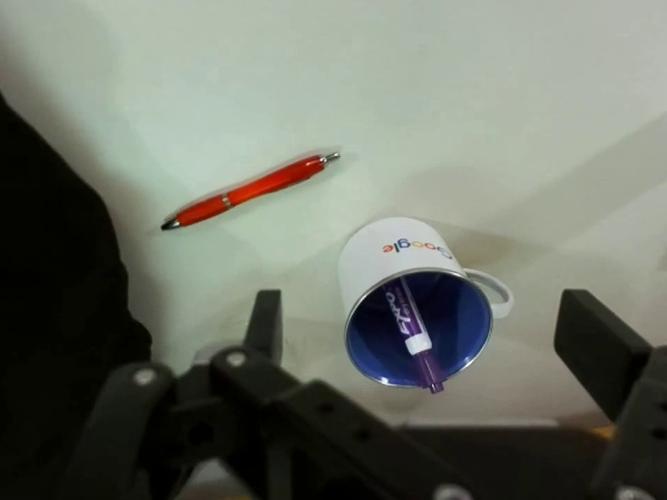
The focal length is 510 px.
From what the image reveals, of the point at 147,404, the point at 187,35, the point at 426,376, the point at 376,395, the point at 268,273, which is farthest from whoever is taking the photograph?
the point at 376,395

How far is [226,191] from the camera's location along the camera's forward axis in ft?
1.189

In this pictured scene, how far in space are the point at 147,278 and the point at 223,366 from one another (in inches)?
11.95

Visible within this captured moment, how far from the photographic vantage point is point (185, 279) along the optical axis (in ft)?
1.293

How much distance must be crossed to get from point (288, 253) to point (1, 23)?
9.10 inches

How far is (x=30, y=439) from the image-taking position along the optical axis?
0.321 m

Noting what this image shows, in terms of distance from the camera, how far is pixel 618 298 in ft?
1.467

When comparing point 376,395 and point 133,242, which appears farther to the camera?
point 376,395

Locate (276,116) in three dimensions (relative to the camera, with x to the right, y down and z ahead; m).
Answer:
(-0.038, -0.090, 0.341)

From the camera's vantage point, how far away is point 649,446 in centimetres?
8.2

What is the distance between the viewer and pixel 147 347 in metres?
0.370

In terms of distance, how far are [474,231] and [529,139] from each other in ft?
0.257

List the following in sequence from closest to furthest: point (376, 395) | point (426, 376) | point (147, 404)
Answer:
point (147, 404), point (426, 376), point (376, 395)

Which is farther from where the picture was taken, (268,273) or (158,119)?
(268,273)

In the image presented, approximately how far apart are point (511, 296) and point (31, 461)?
13.95 inches

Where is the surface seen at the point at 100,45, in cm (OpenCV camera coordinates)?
(-14.3, -12.5, 31.0)

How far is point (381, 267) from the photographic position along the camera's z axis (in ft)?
1.057

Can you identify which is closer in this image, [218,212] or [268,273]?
[218,212]

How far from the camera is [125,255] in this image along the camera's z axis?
0.379 metres

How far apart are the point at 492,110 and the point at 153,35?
0.742 feet

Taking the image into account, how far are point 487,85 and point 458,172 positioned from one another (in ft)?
0.206

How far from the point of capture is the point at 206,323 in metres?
0.415

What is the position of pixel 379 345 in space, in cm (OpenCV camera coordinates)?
(3.4, 7.2, 38.5)
